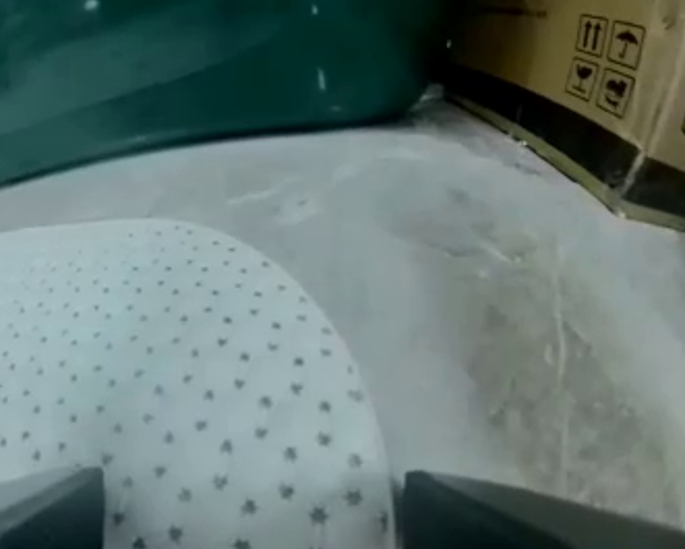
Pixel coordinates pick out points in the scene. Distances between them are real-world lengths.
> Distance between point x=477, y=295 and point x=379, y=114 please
roughly 12.2 inches
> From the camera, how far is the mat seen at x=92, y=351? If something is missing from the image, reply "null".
roughly 4.7 inches
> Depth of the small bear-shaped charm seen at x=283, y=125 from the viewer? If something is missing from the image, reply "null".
null
